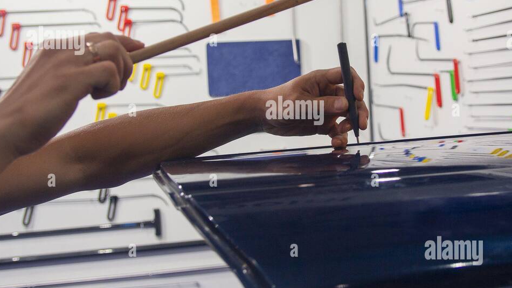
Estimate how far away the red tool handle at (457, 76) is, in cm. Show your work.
Edges: (455, 58), (458, 94)
Physical size: about 12.6 cm
Size in the image = sqrt((458 - 455)^2 + (94 - 58)^2) = 36 px
Focal length: about 530 px
Depth = focal length * physical size / size in the image = 530 * 12.6 / 36 = 185.5 cm
